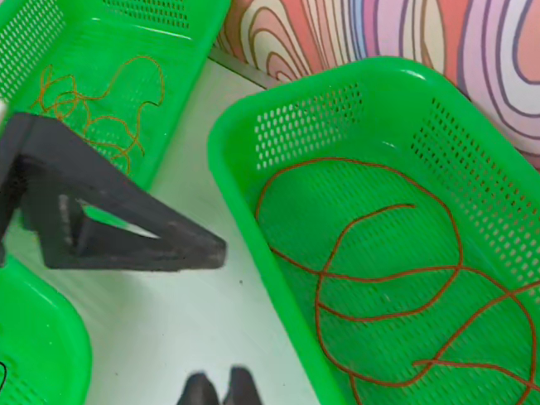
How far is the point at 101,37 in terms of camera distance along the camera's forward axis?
0.727 m

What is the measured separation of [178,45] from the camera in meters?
0.728

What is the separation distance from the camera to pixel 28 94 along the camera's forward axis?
66.2cm

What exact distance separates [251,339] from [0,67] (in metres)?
0.409

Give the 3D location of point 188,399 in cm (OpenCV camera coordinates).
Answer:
(-1.3, 2.7, 9.1)

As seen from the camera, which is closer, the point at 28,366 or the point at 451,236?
the point at 28,366

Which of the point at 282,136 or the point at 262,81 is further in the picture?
the point at 262,81

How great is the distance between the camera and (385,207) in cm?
61.1

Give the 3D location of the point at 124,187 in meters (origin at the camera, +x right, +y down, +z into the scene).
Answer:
(-0.052, -0.006, 0.194)

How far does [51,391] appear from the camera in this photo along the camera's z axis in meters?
0.496

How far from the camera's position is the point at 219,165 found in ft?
1.695

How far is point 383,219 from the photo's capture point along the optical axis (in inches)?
23.85

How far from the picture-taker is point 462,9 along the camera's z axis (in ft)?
1.767

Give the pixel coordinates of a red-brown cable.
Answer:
(438,319)

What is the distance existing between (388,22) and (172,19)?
0.978ft

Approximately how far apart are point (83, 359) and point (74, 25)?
474mm

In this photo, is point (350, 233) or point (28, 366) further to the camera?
point (350, 233)

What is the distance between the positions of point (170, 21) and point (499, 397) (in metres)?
0.537
